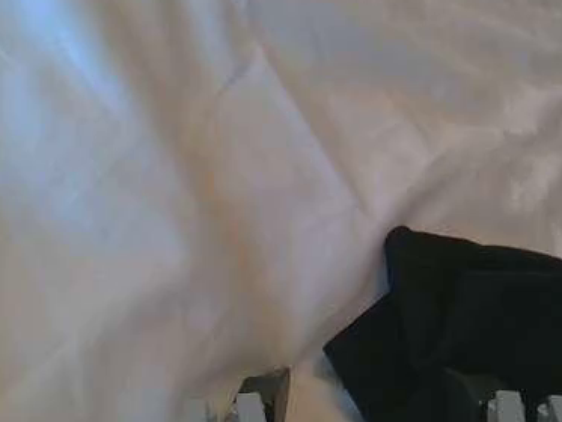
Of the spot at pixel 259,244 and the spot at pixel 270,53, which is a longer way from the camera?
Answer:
the spot at pixel 270,53
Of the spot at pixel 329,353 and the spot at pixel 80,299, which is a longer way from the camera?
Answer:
the spot at pixel 329,353
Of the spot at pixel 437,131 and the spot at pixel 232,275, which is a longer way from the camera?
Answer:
the spot at pixel 437,131
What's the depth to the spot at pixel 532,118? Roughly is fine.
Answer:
505 mm
